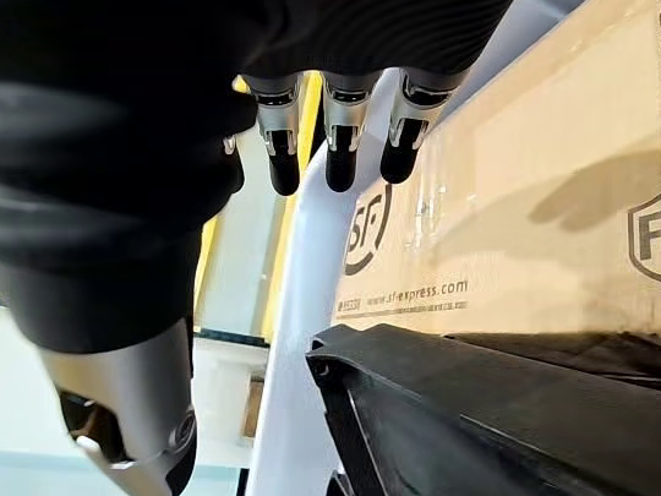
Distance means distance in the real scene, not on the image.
[INFO] est. distance point column 224, row 191 to point column 582, row 289: 13 cm
[INFO] far object point column 148, row 481 vs point column 537, row 310: point column 537, row 310
[INFO] nearer the camera, point column 453, row 457 or point column 582, row 289: point column 453, row 457
[INFO] viewer distance to point column 224, row 191: 7 cm
[INFO] Euclidean distance point column 498, row 375 to point column 537, row 310: 6 cm
[INFO] point column 498, row 375 vs point column 290, row 116 nearer: point column 498, row 375
